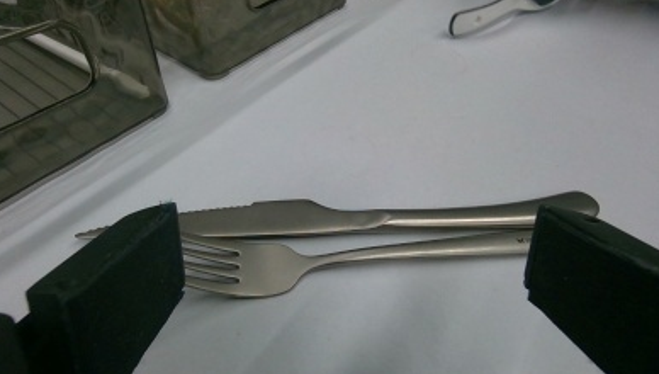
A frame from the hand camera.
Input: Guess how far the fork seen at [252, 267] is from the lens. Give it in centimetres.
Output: About 15cm.
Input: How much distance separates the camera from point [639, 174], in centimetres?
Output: About 20cm.
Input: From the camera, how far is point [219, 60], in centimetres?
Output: About 22cm.
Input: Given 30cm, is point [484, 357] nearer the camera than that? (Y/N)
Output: Y.
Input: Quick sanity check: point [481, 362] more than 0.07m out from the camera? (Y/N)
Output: Y.
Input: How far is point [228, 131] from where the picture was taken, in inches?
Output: About 8in.
